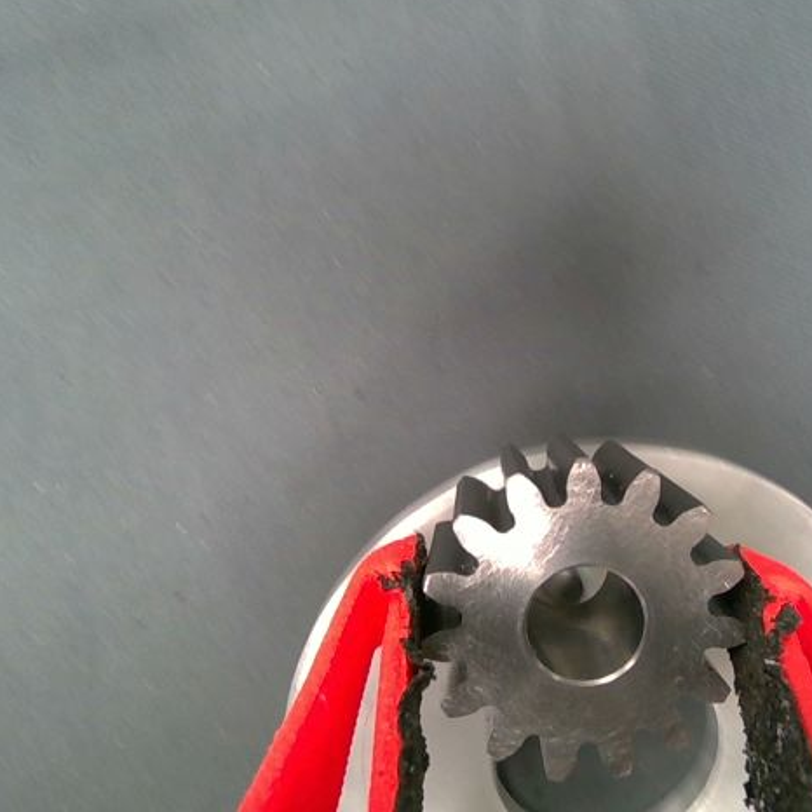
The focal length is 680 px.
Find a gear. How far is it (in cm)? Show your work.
Location: (595, 603)
Edge pixels: (582, 452), (582, 744)
Apparent size = 744 − 452 = 292 px
True size ≈ 3.8 cm
Distance from the camera = focal length × true size / apparent size = 680 × 3.8 / 292 = 8.8 cm
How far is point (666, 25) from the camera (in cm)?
12.6
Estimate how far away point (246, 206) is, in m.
0.125
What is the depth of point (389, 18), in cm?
12.2
